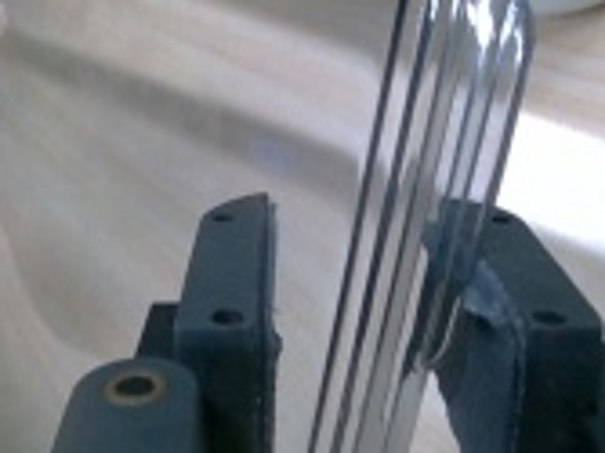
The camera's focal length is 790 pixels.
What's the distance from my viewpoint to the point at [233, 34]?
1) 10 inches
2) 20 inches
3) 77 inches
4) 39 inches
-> 1
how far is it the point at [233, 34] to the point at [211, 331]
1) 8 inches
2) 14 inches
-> 1
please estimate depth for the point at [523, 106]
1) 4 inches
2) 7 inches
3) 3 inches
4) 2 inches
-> 2
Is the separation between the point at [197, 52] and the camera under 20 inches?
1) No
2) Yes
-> 2
